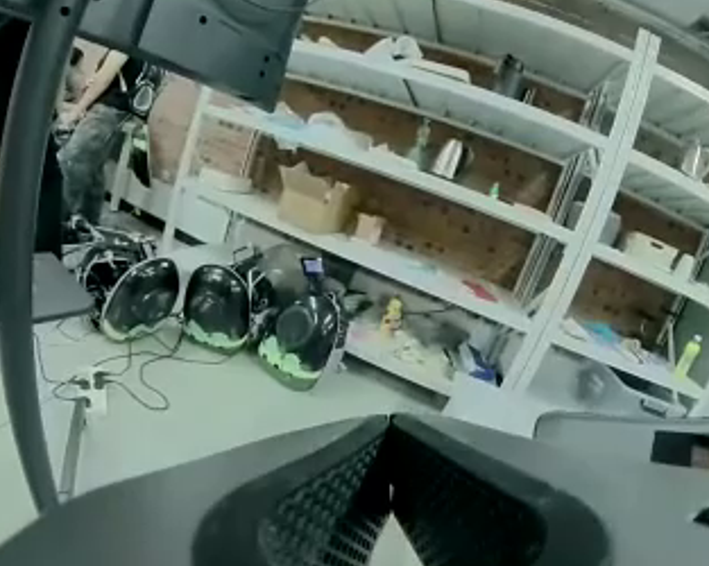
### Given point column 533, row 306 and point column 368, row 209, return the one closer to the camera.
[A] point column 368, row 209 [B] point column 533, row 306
B

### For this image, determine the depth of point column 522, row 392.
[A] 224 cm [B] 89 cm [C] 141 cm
C

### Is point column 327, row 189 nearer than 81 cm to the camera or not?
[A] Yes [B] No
B

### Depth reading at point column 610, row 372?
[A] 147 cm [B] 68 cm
A

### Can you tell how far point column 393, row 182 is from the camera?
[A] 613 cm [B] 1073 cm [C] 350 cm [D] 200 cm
D

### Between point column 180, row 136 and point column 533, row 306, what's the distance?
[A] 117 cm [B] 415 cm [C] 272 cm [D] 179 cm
C

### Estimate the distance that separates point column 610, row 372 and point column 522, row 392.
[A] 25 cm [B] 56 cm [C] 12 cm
B

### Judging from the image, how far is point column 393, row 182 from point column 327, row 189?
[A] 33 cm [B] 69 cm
B

